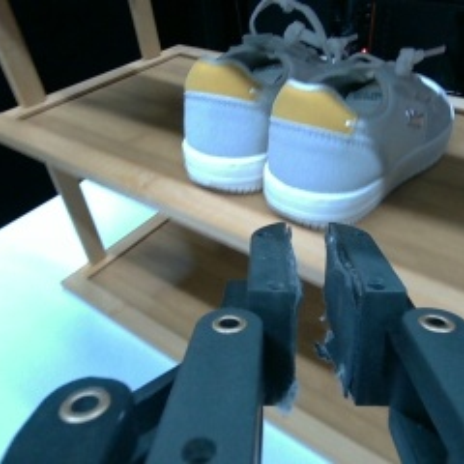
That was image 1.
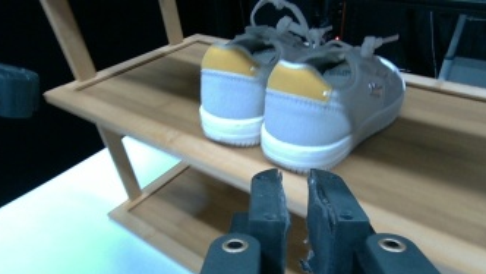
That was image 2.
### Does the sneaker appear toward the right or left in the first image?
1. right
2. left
1

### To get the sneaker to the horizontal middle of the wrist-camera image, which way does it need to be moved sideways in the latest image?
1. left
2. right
1

